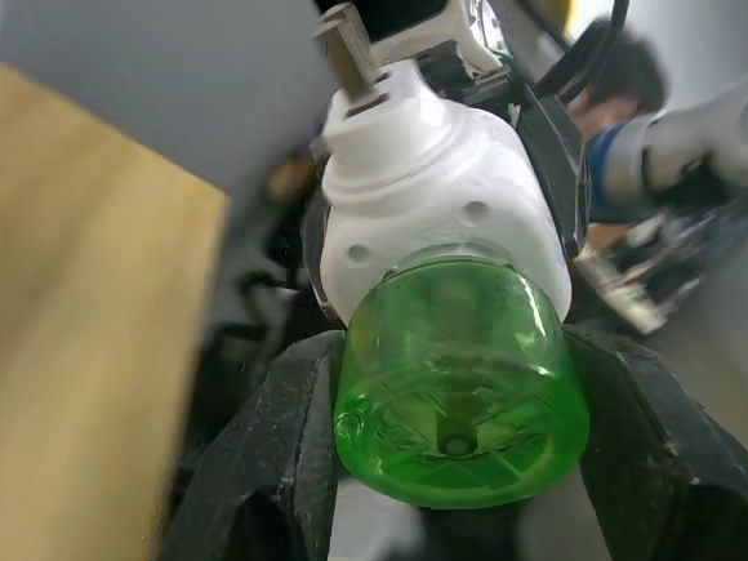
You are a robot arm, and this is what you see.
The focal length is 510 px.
Input: How much jaw opening does the green liquid bottle require (inches)?
Output: Maybe 1.5 inches.
